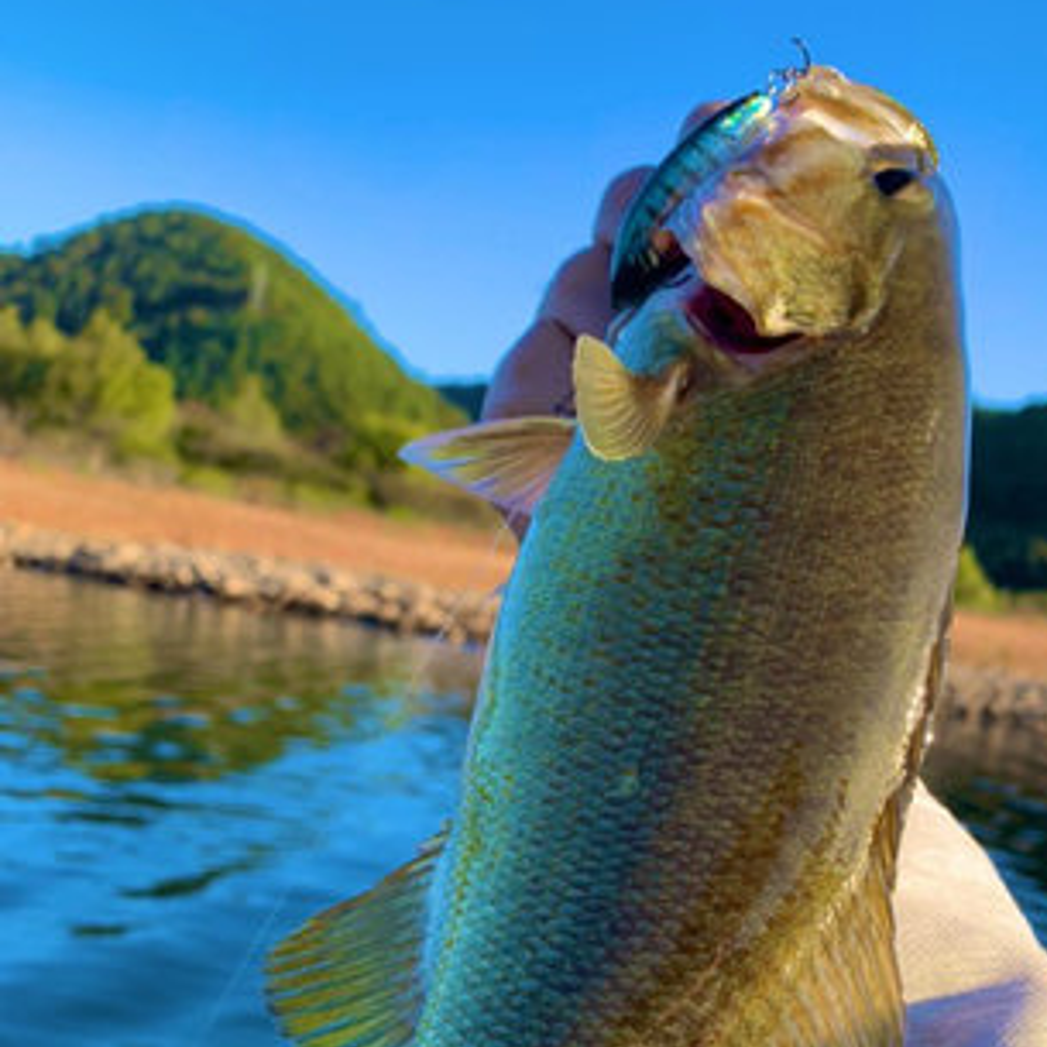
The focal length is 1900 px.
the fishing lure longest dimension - 6.5 cm.
